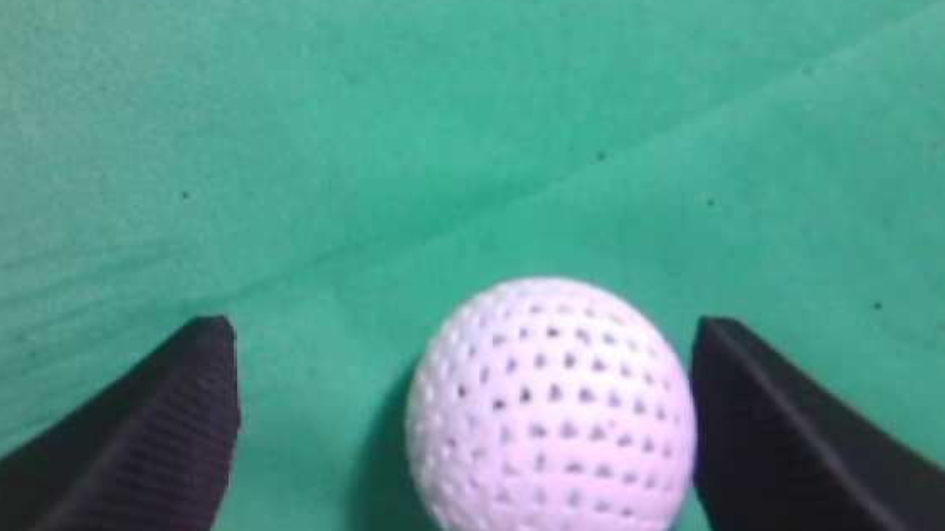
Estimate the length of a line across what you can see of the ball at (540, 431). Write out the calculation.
Real size ≈ 3.8 cm
Edge pixels: (406, 431), (696, 431)
Size in the image = 696 − 406 = 290 px
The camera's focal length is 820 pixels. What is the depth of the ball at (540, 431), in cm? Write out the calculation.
Depth = focal length × real size / size in the image = 820 × 3.8 / 290 = 10.7 cm
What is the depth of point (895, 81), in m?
0.136
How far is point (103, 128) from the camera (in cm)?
14.1
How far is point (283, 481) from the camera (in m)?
0.143
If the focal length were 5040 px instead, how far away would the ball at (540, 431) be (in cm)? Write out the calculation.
Depth = focal length × real size / size in the image = 5040 × 3.8 / 290 = 66.0 cm
